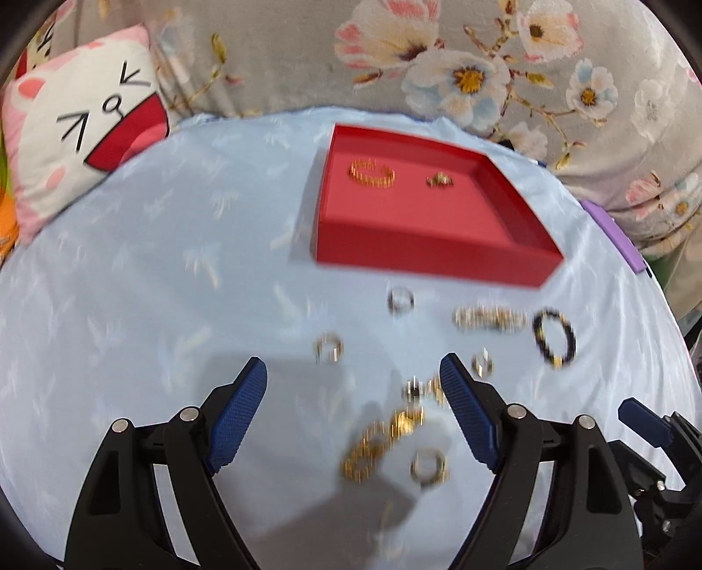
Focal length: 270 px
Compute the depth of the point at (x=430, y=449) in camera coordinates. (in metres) Maybe 0.136 metres.
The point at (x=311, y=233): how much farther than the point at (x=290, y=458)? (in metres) 0.123 metres behind.
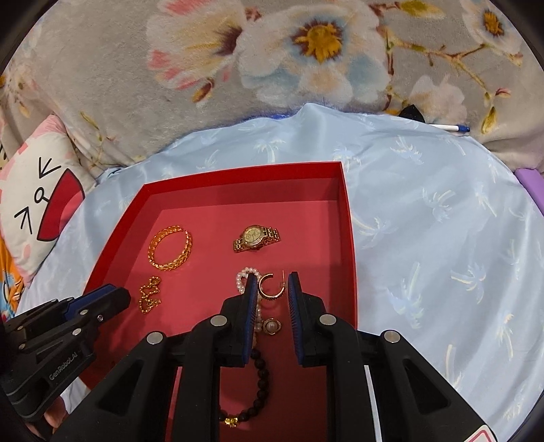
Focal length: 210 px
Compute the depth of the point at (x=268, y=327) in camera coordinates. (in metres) Maybe 0.144 metres.
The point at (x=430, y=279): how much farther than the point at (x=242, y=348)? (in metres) 0.075 metres behind.
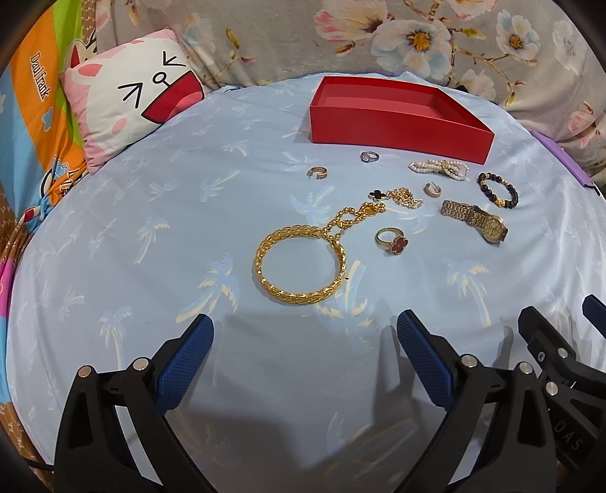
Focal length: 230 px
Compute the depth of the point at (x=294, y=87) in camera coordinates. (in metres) Maybe 0.444 metres.
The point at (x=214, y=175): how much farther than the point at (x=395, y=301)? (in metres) 0.106 metres behind.
